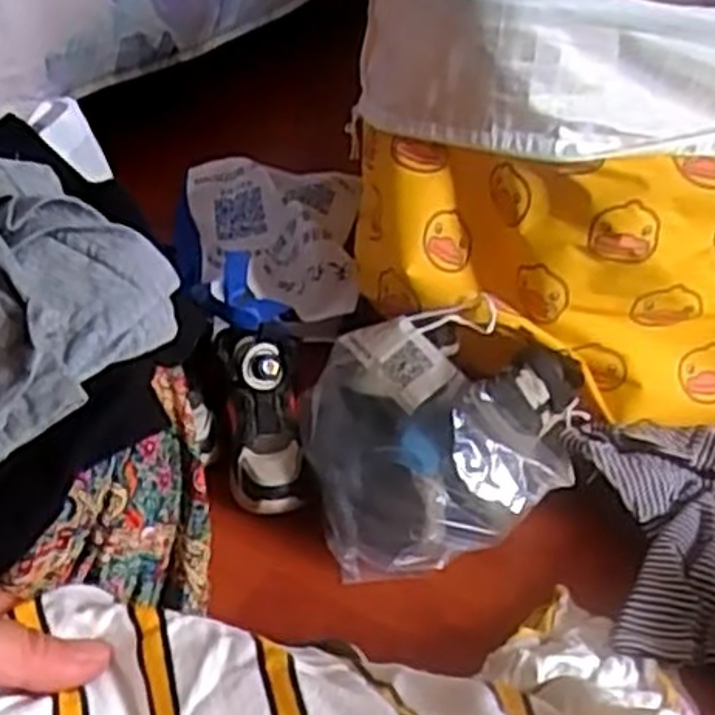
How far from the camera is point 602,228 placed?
922 millimetres

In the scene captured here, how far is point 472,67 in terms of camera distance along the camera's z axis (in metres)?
0.90

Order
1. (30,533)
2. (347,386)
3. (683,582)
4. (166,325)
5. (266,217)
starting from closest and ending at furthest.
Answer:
(30,533), (166,325), (683,582), (347,386), (266,217)

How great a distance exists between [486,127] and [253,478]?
39.4cm

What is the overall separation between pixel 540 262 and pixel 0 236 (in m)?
0.68

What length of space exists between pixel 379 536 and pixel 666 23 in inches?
20.20

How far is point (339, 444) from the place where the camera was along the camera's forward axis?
34.98 inches

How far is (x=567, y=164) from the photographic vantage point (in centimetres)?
91.7

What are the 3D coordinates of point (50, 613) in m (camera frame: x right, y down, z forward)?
(-0.095, 0.079, 0.284)

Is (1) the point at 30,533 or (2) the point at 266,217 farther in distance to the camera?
(2) the point at 266,217

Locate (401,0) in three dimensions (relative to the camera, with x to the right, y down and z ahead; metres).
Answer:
(0.040, -0.340, 0.943)

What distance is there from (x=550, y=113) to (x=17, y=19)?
757 millimetres

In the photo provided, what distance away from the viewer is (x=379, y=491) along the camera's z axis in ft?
2.80

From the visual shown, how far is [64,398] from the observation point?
0.33m

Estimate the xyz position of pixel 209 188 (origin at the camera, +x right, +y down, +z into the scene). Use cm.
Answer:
(-20.5, -23.2, 132.1)

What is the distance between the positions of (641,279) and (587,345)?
83 millimetres

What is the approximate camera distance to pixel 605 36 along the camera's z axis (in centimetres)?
87.8

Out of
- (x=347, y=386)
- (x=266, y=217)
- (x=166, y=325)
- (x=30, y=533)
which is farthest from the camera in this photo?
(x=266, y=217)

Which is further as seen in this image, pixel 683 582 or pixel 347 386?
pixel 347 386

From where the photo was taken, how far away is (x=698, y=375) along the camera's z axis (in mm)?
1014

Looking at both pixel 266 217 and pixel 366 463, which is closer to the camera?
pixel 366 463

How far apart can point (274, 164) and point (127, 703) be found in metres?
1.13

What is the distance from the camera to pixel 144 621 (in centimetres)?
28.6
